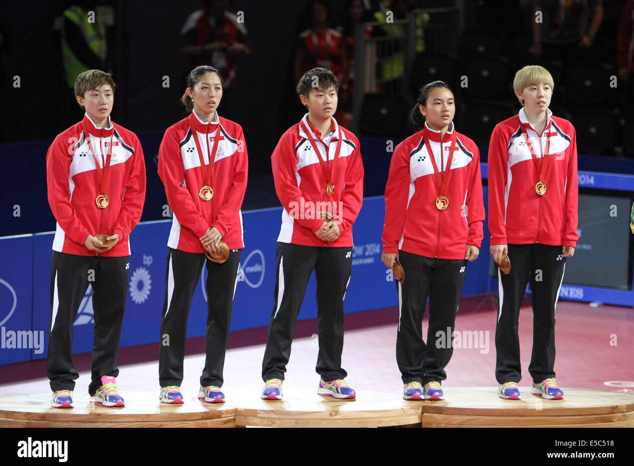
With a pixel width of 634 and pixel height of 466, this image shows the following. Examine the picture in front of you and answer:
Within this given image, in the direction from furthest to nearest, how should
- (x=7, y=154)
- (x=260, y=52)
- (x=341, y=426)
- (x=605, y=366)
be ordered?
(x=260, y=52) → (x=7, y=154) → (x=605, y=366) → (x=341, y=426)

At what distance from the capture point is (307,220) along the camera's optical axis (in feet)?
41.2

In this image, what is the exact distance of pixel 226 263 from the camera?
12546mm

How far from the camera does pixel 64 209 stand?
12.1 metres

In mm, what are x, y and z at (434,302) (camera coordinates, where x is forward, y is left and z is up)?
(12883, -738, -438)

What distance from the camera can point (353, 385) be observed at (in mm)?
16171

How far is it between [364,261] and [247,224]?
1.84m

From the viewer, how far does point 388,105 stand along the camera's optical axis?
26471mm

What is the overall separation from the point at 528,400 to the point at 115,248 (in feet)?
9.25

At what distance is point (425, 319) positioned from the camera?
64.2 feet

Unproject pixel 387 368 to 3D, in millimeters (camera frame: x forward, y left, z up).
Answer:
(17250, -592, -1140)

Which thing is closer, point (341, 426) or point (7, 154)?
point (341, 426)

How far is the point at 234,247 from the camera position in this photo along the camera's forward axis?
12.6 meters

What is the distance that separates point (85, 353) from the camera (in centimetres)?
1723

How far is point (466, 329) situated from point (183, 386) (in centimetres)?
399

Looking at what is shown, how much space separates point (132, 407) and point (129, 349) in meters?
5.22

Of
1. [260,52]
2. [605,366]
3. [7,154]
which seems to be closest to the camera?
[605,366]

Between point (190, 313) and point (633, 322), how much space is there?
432 cm

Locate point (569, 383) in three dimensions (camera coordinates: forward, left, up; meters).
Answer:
(16.19, -1.98, -1.18)

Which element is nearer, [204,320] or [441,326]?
[441,326]

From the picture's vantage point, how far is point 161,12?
28017 millimetres

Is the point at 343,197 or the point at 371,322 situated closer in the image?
the point at 343,197

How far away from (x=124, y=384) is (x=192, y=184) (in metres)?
3.77
